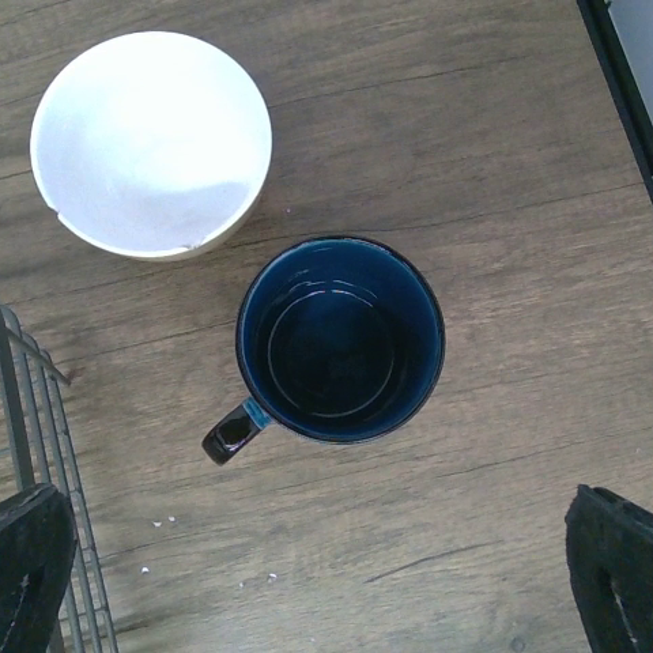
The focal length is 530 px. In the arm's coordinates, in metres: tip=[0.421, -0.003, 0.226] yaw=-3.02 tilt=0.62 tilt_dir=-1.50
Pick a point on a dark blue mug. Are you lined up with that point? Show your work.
Dark blue mug: at (339, 327)
Where the gripper would land if lowered straight down: (305, 454)
Gap right in the picture ≈ 0.019 m
Gap up in the picture ≈ 0.072 m
Picture right, in the arm's axes = (cos(yaw), sin(yaw)) = (cos(-3.02), sin(-3.02)) = (-0.993, -0.121)
Picture up, in the arm's axes = (-sin(yaw), cos(yaw)) = (0.121, -0.993)
Move = gap right * picture right + gap up * picture up = 0.019 * (-0.993, -0.121) + 0.072 * (0.121, -0.993) = (-0.010, -0.074) m
New position = tip + move = (0.421, -0.003) + (-0.010, -0.074) = (0.411, -0.077) m
Distance to move = sqrt((-0.010)^2 + (-0.074)^2) = 0.075 m
Lined up (within 0.02 m)? 0.075 >= 0.02, so no
